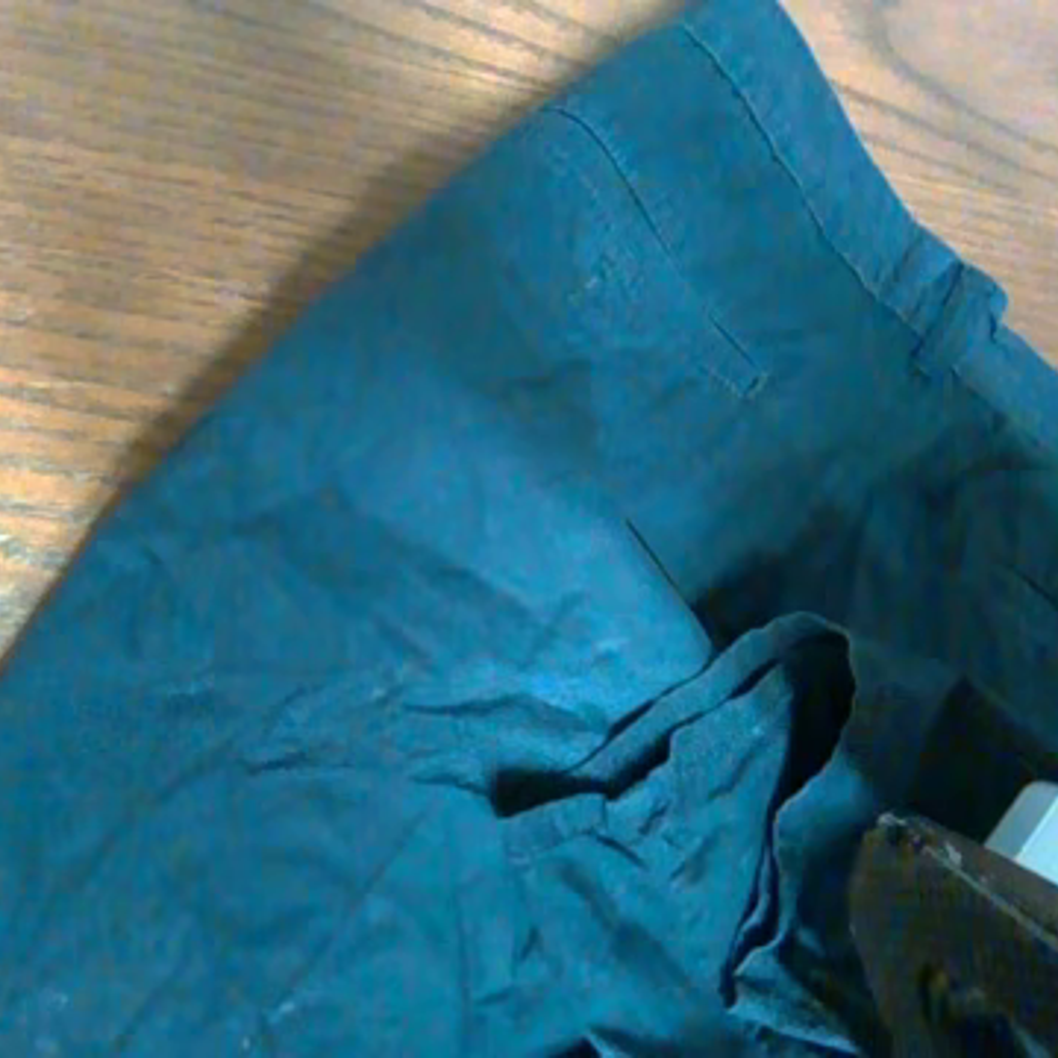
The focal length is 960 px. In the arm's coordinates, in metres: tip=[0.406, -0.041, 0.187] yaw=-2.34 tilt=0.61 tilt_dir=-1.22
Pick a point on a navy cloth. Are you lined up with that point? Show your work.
Navy cloth: pixel (653, 559)
Going straight down, the gripper lands at: (217, 698)
Offset right in the picture: about 0.133 m
Offset up in the picture: about 0.042 m
Picture right, in the arm's axes = (cos(yaw), sin(yaw)) = (cos(-2.34), sin(-2.34)) = (-0.696, -0.718)
Picture up, in the arm's axes = (-sin(yaw), cos(yaw)) = (0.718, -0.696)
Move = offset right * picture right + offset up * picture up = 0.133 * (-0.696, -0.718) + 0.042 * (0.718, -0.696) = (-0.062, -0.125) m
New position = tip + move = (0.406, -0.041) + (-0.062, -0.125) = (0.344, -0.166) m
Distance to move = sqrt((-0.062)^2 + (-0.125)^2) = 0.140 m
Lined up (within 0.02 m)? 0.140 >= 0.02, so no
